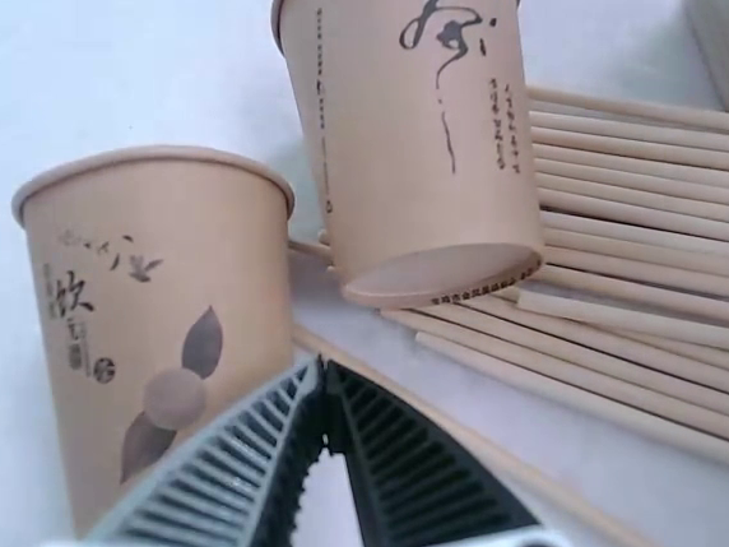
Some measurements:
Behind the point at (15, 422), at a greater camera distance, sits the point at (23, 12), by 1.7 inches.
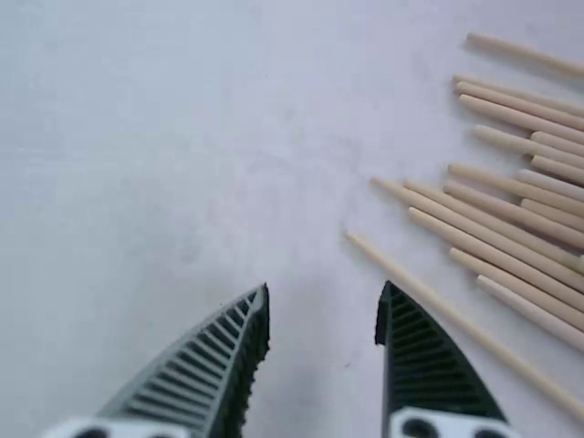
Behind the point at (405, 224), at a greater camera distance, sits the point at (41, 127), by 2.1 inches.
